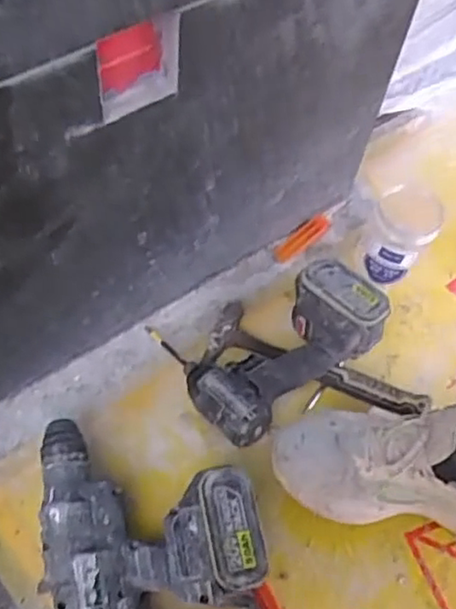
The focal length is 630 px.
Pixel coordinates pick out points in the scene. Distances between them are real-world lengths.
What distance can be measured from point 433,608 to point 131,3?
60.7 cm

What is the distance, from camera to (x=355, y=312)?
716 mm

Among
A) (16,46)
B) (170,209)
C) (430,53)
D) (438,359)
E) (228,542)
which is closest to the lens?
(16,46)

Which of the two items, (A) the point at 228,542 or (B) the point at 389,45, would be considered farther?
(B) the point at 389,45

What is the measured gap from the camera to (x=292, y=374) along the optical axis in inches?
27.53

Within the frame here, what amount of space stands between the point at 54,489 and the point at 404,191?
1.740ft

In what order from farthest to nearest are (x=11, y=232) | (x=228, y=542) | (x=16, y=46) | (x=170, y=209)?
1. (x=170, y=209)
2. (x=228, y=542)
3. (x=11, y=232)
4. (x=16, y=46)

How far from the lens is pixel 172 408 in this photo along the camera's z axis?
711mm

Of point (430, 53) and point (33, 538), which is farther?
point (430, 53)

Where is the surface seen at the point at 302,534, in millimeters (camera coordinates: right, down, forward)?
(78, 241, 651)

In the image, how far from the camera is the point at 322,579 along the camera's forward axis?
0.632 m

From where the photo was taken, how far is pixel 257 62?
1.873ft

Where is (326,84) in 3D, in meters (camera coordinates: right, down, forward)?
(0.100, -0.226, 0.671)

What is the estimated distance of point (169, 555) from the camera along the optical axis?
0.567m

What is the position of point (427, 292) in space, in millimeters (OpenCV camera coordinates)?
(258, -15, 834)

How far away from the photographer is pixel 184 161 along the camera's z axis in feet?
1.984

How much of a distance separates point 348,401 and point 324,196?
282 millimetres

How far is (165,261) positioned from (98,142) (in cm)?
21.8

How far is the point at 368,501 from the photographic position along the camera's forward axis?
64.4 cm

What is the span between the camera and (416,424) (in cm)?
60.7

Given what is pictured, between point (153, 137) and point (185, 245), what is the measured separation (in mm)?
181

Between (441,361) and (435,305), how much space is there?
3.26 inches

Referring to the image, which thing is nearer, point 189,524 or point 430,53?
point 189,524
